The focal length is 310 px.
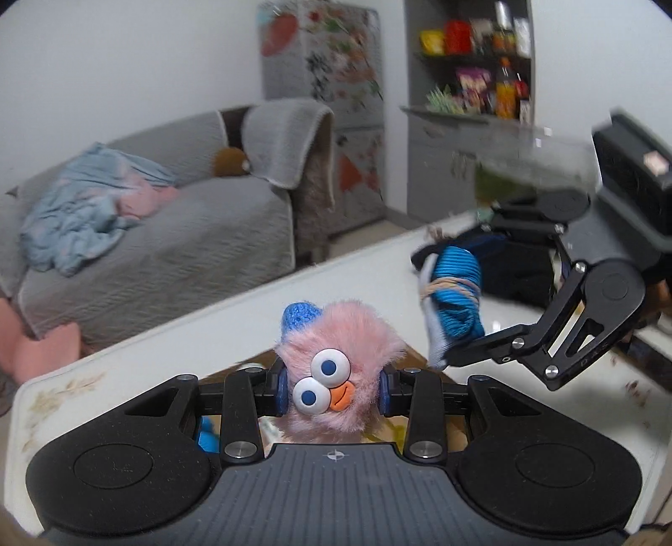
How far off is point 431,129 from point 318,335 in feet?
5.01

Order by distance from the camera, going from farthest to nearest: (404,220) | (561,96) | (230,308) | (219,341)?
(404,220) → (561,96) → (230,308) → (219,341)

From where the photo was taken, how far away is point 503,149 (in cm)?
51.5

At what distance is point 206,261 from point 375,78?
1.26 m

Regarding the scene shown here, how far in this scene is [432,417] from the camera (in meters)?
0.07

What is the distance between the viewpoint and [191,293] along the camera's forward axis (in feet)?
3.61

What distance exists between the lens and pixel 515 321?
409mm

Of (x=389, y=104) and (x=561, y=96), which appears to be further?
(x=389, y=104)

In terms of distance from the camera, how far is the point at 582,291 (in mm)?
136

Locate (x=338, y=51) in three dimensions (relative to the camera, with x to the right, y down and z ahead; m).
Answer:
(0.015, -1.121, 1.209)

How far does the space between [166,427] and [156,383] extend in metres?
0.36

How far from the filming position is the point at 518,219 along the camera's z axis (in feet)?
0.65

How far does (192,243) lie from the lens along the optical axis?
1.03m

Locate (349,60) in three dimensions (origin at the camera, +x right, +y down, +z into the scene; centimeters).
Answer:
(6.7, -110.4, 126.4)

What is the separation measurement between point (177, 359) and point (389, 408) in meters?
0.37

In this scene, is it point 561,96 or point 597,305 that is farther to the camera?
point 561,96

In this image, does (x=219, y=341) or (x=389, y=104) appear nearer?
(x=219, y=341)

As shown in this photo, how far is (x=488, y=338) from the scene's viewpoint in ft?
0.52

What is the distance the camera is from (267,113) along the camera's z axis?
3.885 feet

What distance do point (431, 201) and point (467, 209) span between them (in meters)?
0.23

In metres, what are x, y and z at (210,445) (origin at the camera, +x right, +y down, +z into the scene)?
(-0.111, 0.144, 0.237)

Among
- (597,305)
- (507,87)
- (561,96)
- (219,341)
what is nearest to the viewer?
(597,305)

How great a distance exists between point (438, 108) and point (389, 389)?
4.923ft
